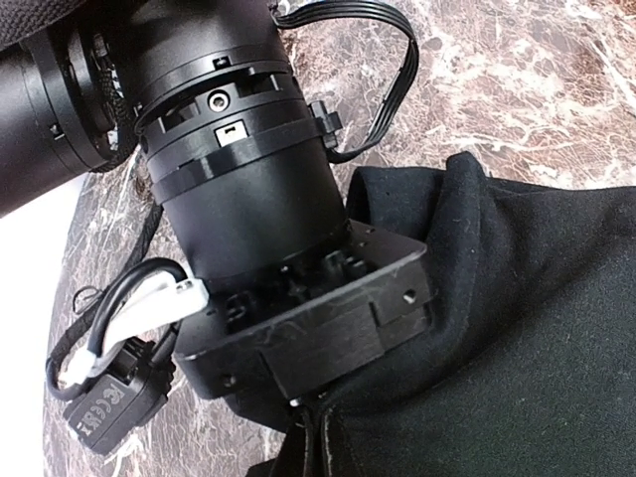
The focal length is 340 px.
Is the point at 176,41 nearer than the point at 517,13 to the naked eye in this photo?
Yes

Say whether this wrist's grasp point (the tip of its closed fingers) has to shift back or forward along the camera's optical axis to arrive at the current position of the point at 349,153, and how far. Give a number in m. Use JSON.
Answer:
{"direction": "forward", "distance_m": 0.041}

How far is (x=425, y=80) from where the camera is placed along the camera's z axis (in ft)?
0.677

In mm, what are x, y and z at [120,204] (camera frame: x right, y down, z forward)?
(-203, -38, 327)

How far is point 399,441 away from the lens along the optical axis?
10.3 cm

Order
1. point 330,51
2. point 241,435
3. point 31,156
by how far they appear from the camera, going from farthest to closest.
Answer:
1. point 330,51
2. point 241,435
3. point 31,156

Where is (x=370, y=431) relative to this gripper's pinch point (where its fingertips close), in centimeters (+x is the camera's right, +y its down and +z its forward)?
(1.9, 1.5, 1.6)

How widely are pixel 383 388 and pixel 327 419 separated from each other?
0.113ft

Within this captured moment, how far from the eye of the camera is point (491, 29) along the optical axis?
0.196 m

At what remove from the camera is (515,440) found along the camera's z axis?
0.272 feet

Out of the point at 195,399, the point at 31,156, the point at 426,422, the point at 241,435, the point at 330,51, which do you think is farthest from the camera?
the point at 330,51

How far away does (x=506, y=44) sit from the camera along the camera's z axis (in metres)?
0.186

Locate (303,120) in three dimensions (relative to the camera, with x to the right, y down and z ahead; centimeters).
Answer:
(-0.2, -3.3, 9.0)

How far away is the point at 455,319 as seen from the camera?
11.3 centimetres

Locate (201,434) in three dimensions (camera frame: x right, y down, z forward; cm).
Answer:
(-7.1, 12.8, 19.1)

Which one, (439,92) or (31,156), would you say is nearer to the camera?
(31,156)

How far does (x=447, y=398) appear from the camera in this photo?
99 millimetres

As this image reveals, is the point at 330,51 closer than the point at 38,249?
Yes

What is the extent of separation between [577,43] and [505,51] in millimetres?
60

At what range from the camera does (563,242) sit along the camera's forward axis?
0.116 m

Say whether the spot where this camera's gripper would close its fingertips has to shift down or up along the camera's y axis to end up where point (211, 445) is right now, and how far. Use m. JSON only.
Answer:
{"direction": "down", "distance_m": 0.078}

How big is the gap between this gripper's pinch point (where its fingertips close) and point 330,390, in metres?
0.020

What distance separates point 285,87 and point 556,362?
0.119 meters

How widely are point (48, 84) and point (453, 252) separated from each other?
146mm

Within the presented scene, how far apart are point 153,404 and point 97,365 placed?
23mm

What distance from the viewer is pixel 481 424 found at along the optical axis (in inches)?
3.52
